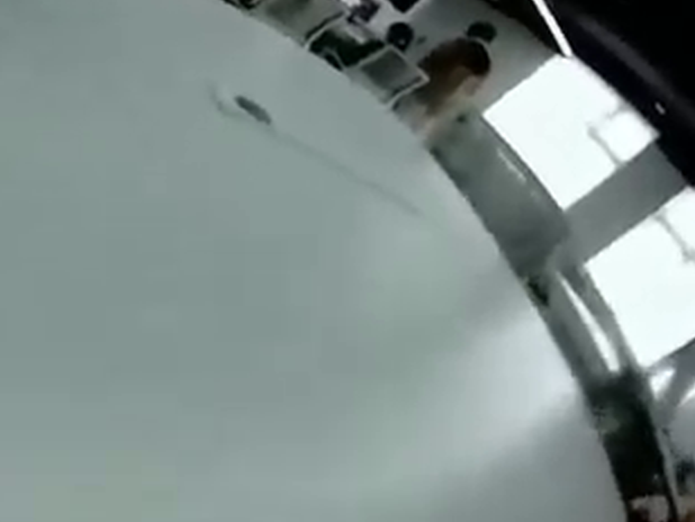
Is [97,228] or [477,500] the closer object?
[97,228]

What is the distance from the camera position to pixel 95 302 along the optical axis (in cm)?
15.5

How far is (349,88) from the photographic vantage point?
0.954 m

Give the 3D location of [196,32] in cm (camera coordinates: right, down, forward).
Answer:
(-15.9, -28.7, 51.3)

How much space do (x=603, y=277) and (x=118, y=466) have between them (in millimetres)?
4868

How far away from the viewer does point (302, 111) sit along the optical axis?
21.41 inches

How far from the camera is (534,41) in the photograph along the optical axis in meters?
5.055

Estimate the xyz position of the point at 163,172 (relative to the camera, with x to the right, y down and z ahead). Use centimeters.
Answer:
(-9.7, -5.2, 24.6)

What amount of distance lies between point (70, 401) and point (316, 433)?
0.107m

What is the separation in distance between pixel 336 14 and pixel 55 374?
2778 millimetres

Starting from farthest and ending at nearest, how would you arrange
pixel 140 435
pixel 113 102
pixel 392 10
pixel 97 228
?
pixel 392 10 → pixel 113 102 → pixel 97 228 → pixel 140 435

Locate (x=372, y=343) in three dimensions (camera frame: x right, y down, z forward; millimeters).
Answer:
(15, 49, 284)

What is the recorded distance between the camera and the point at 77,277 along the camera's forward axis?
0.157 m

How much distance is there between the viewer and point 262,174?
33.4 centimetres

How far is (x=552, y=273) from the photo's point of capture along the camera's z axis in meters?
2.241

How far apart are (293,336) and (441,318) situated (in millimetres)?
210

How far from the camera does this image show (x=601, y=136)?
4.489 meters

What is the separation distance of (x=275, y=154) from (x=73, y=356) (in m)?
0.277

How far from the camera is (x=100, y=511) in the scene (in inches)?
4.16

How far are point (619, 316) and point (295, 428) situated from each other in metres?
4.710

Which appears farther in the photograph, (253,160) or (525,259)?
(525,259)

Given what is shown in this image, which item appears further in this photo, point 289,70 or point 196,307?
point 289,70

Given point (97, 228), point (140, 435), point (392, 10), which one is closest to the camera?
point (140, 435)
